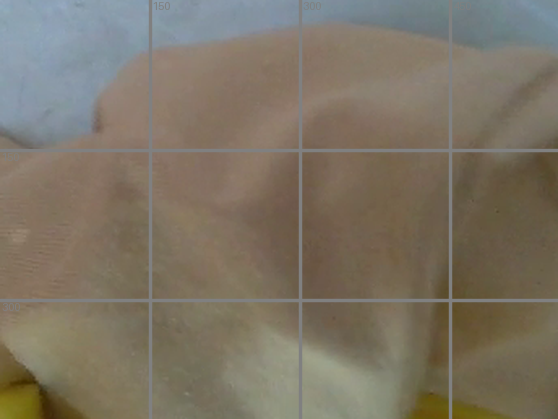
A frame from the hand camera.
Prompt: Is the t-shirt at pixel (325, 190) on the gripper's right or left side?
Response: right

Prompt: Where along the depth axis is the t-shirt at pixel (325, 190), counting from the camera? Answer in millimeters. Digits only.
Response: 81

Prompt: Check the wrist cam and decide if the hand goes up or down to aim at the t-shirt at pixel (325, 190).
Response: up

